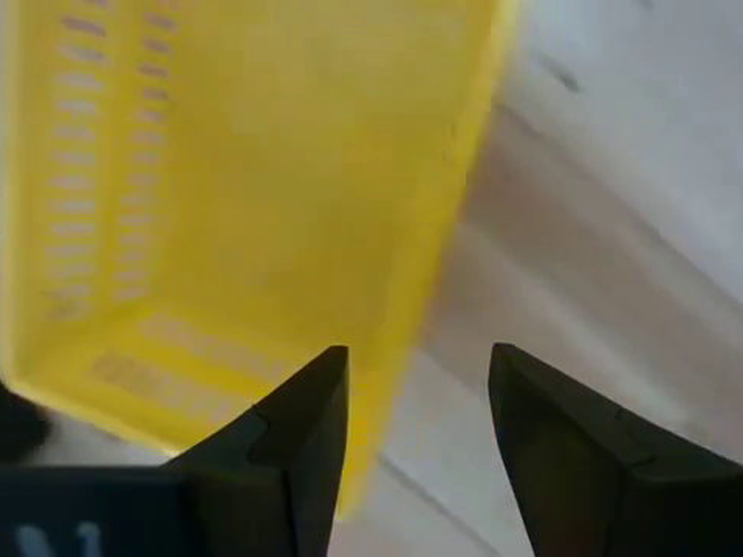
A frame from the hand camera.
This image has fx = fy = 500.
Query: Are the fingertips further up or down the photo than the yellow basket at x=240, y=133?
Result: down
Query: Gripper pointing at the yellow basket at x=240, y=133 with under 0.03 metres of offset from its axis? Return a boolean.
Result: false
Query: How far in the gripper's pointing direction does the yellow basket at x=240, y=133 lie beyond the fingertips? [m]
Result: approx. 0.078 metres
